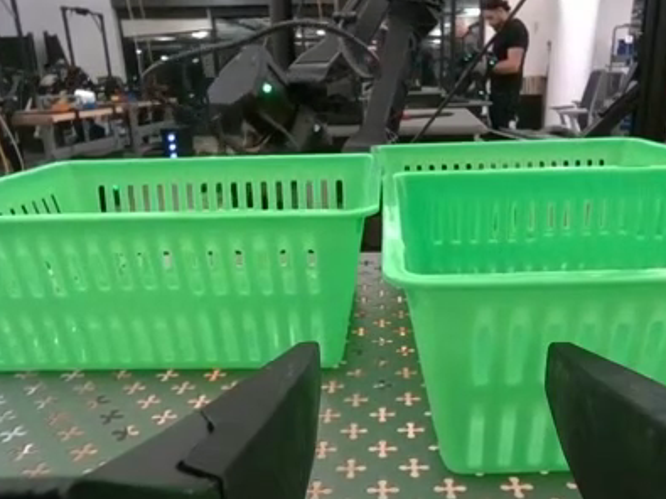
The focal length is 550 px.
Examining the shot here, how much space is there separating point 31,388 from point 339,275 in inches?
4.12

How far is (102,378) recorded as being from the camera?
18.2 centimetres

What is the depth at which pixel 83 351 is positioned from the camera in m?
0.183

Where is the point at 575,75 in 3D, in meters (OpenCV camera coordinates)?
(2.484, -1.787, 5.403)

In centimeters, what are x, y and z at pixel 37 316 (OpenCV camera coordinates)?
(-9.3, 2.1, 18.1)

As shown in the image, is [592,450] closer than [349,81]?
Yes

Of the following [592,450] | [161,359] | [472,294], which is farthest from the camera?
[161,359]

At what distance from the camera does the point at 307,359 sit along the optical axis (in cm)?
9.8

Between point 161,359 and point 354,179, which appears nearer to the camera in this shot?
point 161,359

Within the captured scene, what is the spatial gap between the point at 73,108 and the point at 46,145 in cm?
52.8

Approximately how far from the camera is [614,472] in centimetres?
7.7

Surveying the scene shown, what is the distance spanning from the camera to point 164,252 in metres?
0.164

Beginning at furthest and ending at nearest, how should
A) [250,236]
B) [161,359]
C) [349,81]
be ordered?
[349,81], [161,359], [250,236]

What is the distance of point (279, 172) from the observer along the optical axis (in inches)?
10.25

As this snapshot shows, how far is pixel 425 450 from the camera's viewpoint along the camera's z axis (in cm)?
14.6

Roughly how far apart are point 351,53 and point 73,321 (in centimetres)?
53.2

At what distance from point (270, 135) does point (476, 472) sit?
0.494 m

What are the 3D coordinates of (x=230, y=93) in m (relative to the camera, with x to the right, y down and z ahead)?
(-0.097, -0.149, 0.540)

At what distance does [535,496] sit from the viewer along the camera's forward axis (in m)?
0.126

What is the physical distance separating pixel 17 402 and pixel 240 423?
0.134m

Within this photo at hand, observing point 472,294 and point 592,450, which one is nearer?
point 592,450

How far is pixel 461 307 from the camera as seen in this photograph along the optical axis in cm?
11.5

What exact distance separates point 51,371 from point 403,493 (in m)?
0.127
